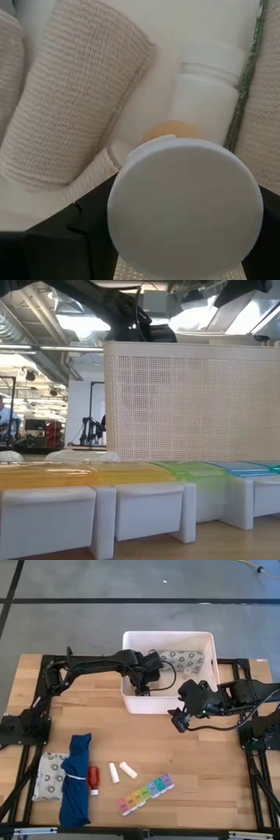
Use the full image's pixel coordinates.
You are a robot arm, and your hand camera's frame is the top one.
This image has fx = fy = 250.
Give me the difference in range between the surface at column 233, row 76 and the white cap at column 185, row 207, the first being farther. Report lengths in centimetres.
6.7

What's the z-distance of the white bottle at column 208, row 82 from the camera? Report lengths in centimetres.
13.5

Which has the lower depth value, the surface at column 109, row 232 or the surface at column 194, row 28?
surface at column 109, row 232

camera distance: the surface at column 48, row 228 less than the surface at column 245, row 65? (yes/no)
yes

